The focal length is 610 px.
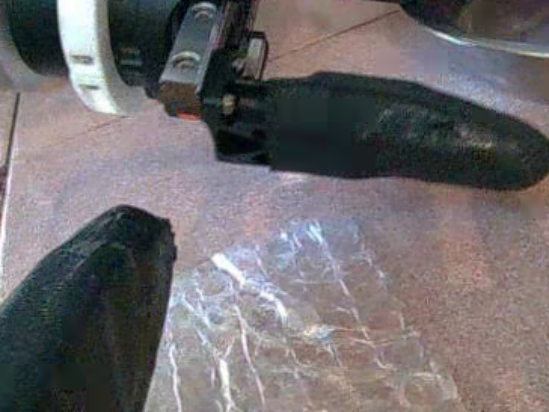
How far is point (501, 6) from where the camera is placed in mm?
223

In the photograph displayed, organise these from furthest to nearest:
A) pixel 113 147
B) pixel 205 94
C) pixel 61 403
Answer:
pixel 113 147, pixel 205 94, pixel 61 403

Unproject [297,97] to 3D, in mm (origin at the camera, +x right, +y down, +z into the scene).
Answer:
(5, -25, 139)

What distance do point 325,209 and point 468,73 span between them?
0.268 ft

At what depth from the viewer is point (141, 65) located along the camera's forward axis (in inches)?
6.26

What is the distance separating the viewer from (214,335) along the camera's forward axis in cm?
16.1

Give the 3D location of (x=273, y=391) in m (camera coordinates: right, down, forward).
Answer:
(0.000, 0.043, 0.143)

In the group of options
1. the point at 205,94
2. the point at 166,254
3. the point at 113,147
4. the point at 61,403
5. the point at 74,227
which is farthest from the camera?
the point at 113,147

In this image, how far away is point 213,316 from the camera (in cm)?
16.7

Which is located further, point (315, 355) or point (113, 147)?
point (113, 147)

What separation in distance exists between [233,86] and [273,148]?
0.69 inches

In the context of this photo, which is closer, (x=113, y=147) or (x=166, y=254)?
(x=166, y=254)

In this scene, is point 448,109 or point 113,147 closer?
point 448,109

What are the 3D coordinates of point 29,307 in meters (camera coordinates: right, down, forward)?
(-0.027, 0.011, 0.069)

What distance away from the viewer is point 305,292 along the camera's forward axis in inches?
6.42

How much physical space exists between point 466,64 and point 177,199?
11.9 centimetres

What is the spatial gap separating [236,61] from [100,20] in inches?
1.38

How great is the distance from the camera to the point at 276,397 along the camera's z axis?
14.2 cm

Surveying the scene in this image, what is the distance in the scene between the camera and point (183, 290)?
178 millimetres

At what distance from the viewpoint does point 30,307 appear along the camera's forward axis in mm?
69

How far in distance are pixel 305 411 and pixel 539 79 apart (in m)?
0.116

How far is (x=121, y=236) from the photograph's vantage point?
8.5cm

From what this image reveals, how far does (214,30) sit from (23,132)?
18.8cm
